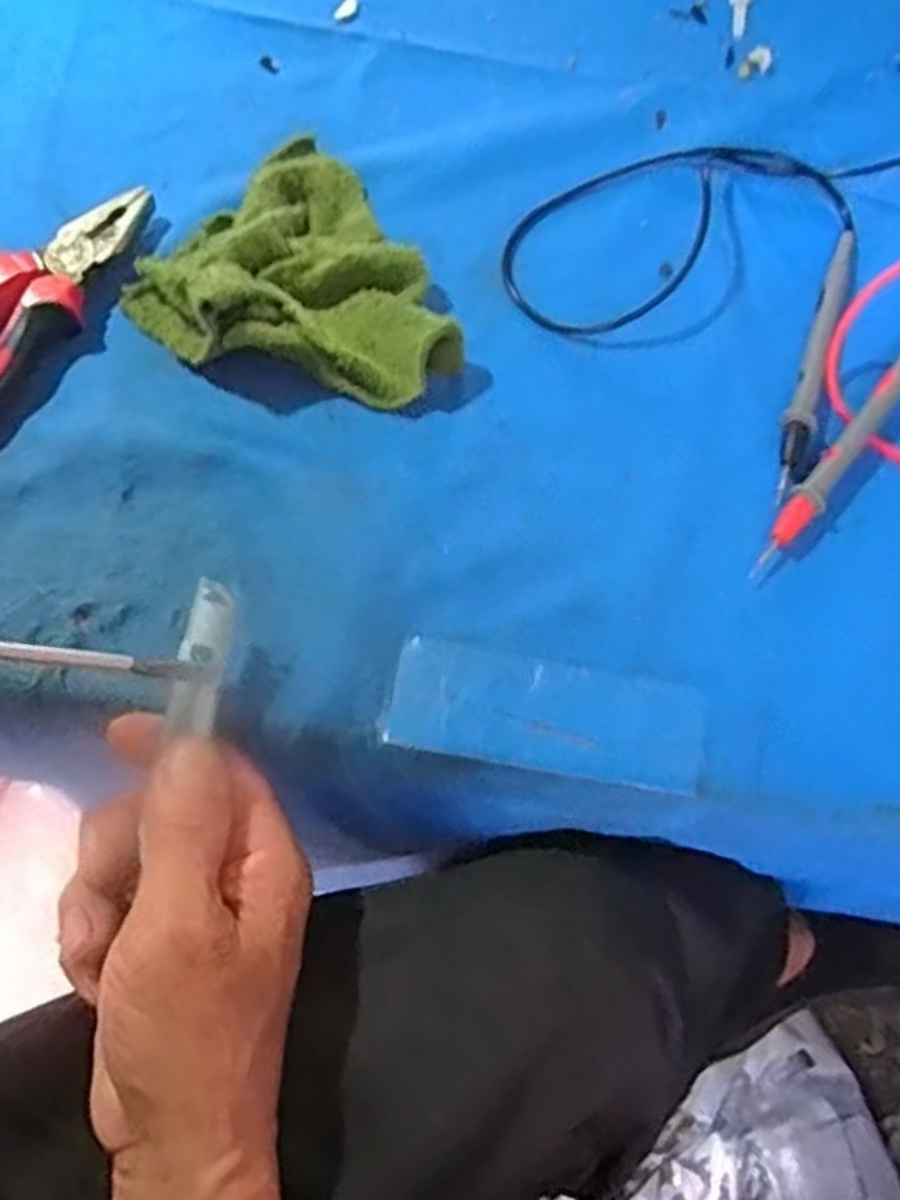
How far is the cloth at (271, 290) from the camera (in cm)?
40.1
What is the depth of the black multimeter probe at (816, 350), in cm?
40.6
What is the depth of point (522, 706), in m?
0.343
